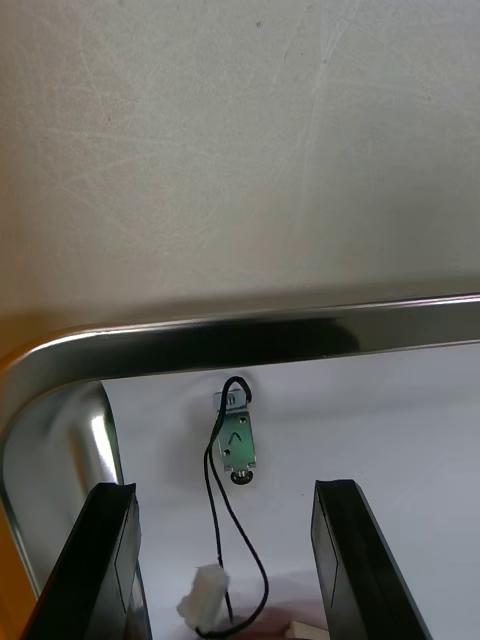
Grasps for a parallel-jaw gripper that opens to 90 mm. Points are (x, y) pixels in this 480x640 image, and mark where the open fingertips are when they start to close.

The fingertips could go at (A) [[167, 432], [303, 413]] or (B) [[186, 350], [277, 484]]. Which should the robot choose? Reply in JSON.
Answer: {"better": "A", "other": "blocked"}

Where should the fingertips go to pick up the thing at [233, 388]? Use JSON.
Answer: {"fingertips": [[178, 426], [287, 420]]}

